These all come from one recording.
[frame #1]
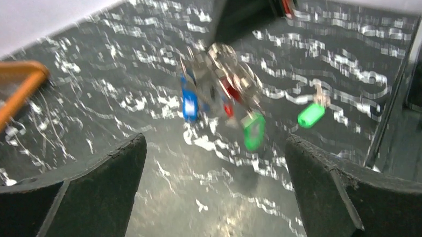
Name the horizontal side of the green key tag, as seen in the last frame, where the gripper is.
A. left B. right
A.
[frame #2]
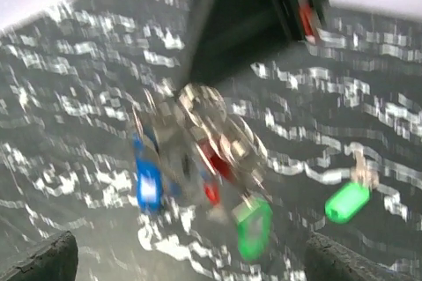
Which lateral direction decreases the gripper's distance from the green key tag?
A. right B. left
A.
